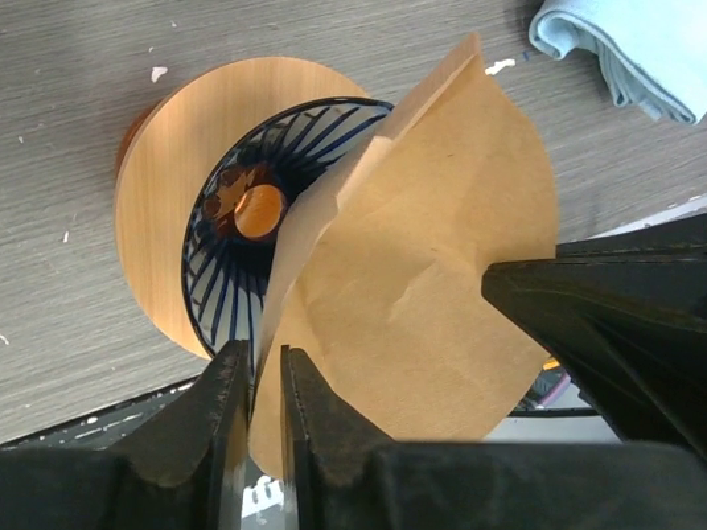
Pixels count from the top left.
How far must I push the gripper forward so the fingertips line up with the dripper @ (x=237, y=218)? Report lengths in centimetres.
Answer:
Estimated 9.1 cm.
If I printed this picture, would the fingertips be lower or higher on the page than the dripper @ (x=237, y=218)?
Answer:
In the picture, the fingertips appear lower than the dripper @ (x=237, y=218).
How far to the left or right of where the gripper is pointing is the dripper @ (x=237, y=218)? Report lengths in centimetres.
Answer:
Probably 1.1 cm to the left.
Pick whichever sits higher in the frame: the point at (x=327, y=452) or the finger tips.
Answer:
In the frame, the finger tips appear higher than the point at (x=327, y=452).
